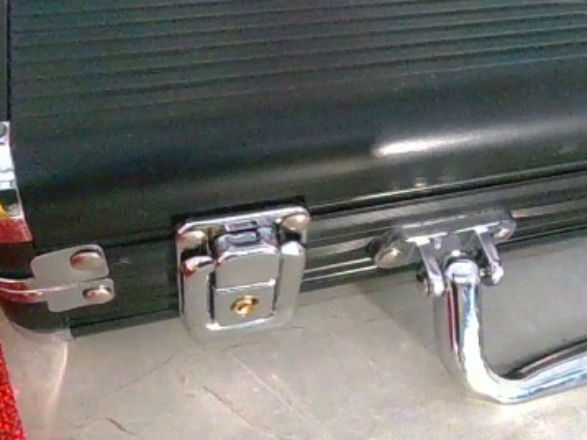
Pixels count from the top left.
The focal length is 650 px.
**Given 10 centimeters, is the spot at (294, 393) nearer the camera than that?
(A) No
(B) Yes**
A

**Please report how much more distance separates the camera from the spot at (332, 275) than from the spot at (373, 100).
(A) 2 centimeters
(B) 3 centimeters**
B

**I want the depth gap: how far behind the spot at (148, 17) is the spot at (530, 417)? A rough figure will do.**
3 centimeters

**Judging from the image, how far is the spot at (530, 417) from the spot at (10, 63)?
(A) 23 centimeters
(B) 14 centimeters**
B

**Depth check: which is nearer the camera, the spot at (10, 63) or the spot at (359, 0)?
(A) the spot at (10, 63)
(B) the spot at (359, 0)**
A

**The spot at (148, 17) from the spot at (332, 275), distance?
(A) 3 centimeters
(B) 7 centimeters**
B

